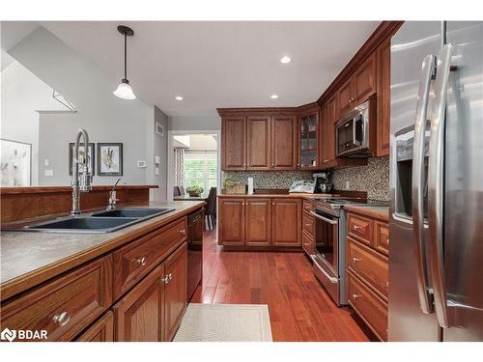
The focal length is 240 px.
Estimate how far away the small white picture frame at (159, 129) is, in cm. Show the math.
Endpoints: (159, 123), (159, 135)
True size ≈ 23.0 cm
Apparent size = 135 - 123 = 12 px
Distance from the camera = focal length × true size / apparent size = 240 × 23.0 / 12 = 460.0 cm
